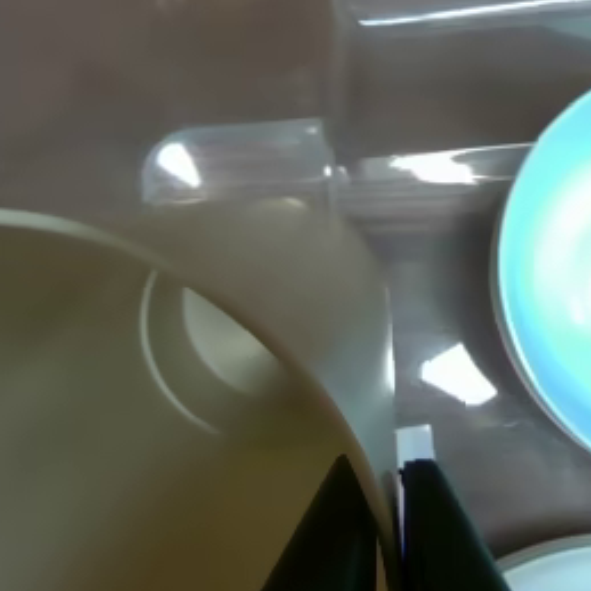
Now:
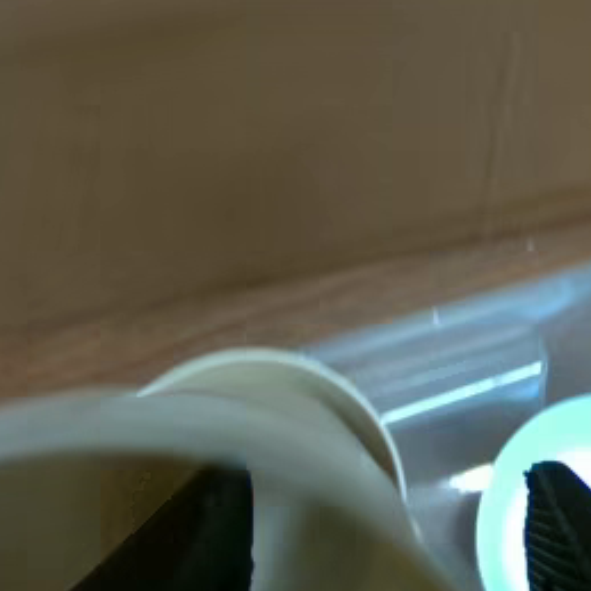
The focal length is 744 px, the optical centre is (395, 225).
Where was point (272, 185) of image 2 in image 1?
out of view
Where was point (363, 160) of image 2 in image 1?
out of view
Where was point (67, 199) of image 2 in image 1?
out of view
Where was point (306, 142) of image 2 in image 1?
out of view
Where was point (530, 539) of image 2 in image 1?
on the gripper
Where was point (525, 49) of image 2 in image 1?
out of view
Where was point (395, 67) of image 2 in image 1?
out of view
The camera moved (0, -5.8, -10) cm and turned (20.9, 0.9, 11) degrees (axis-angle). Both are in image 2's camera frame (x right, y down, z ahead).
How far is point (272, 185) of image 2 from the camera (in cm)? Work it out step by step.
In image 1: out of view, so can't triangulate
Depth ≈ 35.0 cm
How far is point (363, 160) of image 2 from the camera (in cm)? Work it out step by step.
In image 1: out of view, so can't triangulate
Depth ≈ 34.9 cm
